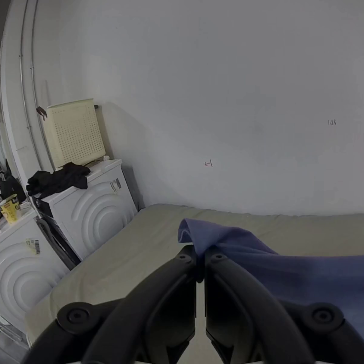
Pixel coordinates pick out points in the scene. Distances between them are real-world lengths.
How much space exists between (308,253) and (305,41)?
2.897ft

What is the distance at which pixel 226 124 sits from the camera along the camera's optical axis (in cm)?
78.4

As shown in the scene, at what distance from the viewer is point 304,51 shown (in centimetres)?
44.5

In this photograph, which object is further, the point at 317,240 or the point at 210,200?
the point at 210,200

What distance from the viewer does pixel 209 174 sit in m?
0.965

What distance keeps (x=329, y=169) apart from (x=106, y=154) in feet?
4.955

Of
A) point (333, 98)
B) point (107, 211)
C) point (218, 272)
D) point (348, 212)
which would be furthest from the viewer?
point (107, 211)

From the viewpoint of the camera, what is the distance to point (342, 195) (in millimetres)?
607

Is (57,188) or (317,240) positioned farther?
(57,188)

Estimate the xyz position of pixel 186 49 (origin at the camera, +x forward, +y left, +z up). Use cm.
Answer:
(69.8, -0.8, 66.7)

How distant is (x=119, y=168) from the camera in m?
1.119

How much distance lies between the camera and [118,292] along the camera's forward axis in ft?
1.859

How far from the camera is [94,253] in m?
0.785

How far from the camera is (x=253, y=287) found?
61 mm

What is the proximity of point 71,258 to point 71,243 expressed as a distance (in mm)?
119

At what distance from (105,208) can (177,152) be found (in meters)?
0.571

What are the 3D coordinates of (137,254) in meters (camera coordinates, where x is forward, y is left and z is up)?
(0.745, 0.212, -0.341)
